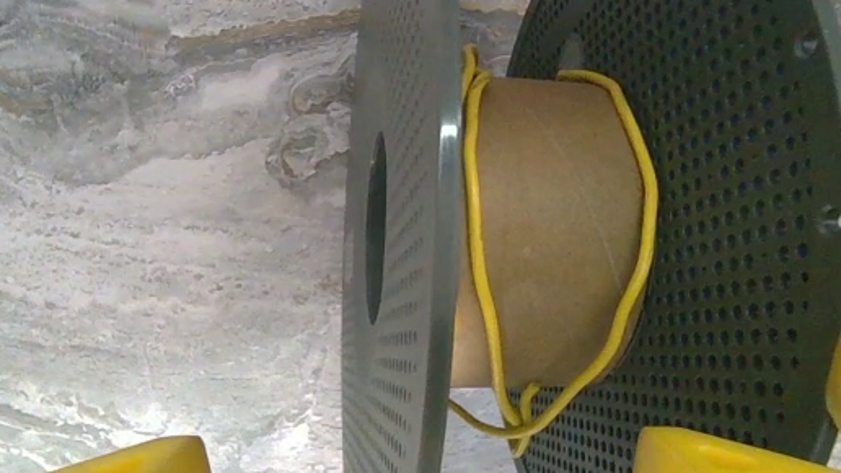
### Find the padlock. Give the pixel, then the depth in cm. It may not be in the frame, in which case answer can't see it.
can't see it

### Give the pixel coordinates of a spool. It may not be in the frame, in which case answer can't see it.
(726, 79)

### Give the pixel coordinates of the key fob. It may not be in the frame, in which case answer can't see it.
can't see it

